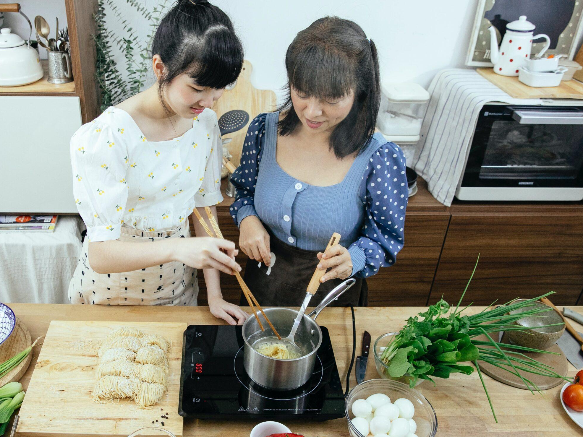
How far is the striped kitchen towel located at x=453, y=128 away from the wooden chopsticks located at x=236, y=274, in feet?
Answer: Approximately 3.8 feet
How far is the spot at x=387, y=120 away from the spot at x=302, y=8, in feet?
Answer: Approximately 1.5 feet
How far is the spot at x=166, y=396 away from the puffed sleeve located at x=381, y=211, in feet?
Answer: Approximately 1.9 feet
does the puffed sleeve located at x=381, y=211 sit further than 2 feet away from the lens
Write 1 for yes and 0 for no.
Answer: 1
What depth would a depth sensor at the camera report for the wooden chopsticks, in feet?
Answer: Approximately 3.9 feet
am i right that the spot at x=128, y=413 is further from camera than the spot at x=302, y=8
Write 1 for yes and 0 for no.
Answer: 0
